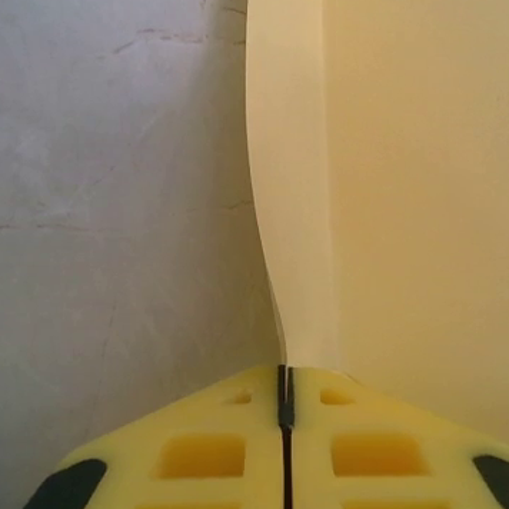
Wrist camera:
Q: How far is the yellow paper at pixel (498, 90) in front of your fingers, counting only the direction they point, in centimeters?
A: 2.8 cm
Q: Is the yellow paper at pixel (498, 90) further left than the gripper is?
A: no
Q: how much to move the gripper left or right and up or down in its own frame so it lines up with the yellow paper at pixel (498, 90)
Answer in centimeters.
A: right 3.7 cm, up 4.4 cm
